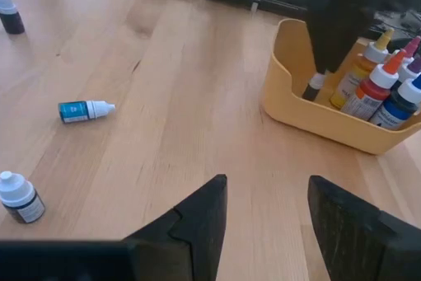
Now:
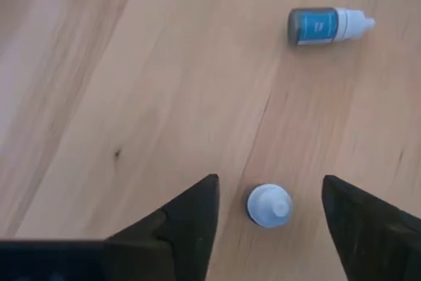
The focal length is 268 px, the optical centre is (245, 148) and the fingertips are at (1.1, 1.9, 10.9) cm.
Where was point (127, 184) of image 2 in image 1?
out of view
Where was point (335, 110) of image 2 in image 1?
[94, 151]
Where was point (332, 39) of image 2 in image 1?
[88, 116]
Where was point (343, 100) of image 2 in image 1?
[100, 146]
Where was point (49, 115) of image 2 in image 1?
out of view
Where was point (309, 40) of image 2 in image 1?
[71, 117]
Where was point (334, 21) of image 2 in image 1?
[83, 106]
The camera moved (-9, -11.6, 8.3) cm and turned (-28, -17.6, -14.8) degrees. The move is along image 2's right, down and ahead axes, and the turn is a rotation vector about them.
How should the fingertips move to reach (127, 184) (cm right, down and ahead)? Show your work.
In image 1: out of view, so can't triangulate
Estimated depth ~ 12.8 cm
Right of the camera = (x - centre x) * depth / focal length = (127 - 245) * 12.8 / 268 = -5.6 cm
Down from the camera = (y - centre y) * depth / focal length = (184 - 148) * 12.8 / 268 = 1.7 cm
From the fingertips = (right, down, depth) - fingertips = (-5.6, 1.7, 12.8) - (1.1, 1.9, 10.9) = (-6.7, -0.2, 1.9) cm
Is that point where the fingertips would close? no
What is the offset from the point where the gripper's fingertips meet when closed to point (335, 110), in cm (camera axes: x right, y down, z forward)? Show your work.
In image 1: (94, 151)
Lens distortion: small
Corrected for the turn = (94, 151) rotated by (28, 17.6, 14.8) degrees = (197, -14)
Shift in x = 197 - 335 = -138 px
Pixels from centre = 197 - 245 = -48 px
Depth = (focal length * move right - pixels from centre * move ahead) / shift = (268 * (-9) - (-48) * 8.3) / (-138) = (-2412 - (-398.4)) / (-138) = -2013.6 / (-138) = 14.6 cm
Right of the camera = (x - centre x) * depth / focal length = (335 - 245) * 14.6 / 268 = 4.9 cm
Down from the camera = (y - centre y) * depth / focal length = (110 - 148) * 14.6 / 268 = -2.1 cm
From the fingertips = (right, down, depth) - fingertips = (4.9, -2.1, 14.6) - (1.1, 1.9, 10.9) = (3.8, -4.0, 3.7) cm
Is that point where the fingertips would close? no
